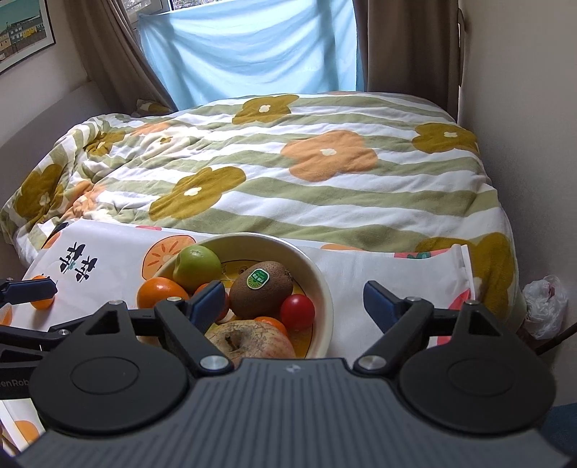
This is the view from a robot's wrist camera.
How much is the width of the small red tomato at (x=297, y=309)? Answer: 30mm
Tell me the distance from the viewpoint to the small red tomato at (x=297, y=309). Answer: 227mm
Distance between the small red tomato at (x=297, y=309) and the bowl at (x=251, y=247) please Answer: 96mm
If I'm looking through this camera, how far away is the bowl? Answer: 293mm
